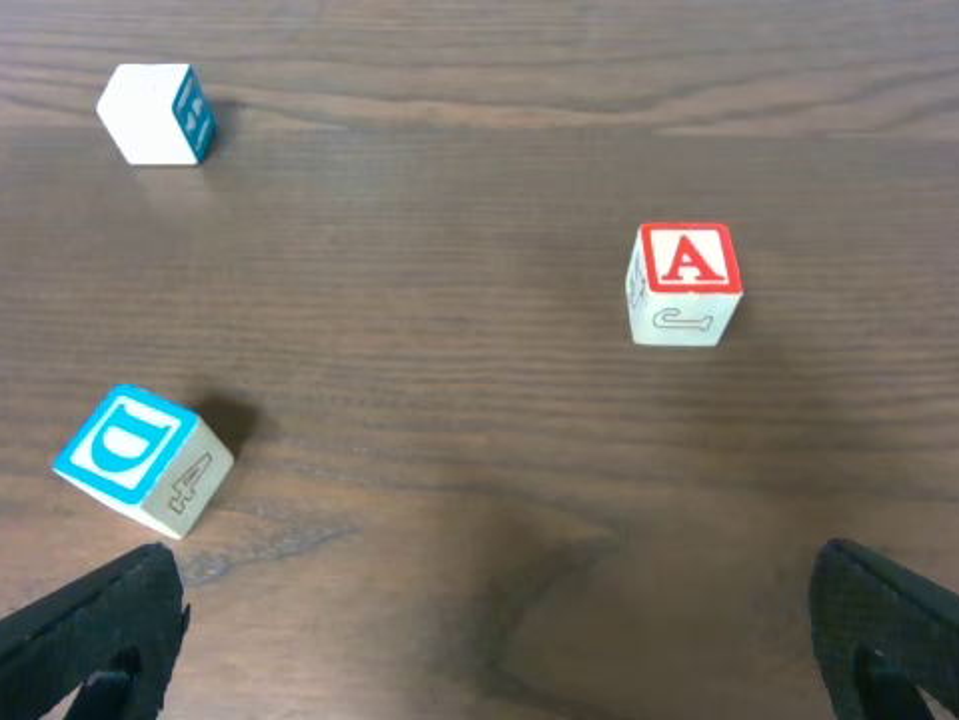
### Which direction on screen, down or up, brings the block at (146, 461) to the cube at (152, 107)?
Up

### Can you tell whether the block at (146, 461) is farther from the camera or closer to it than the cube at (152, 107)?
Closer

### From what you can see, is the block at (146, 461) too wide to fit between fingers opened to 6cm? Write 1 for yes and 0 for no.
0

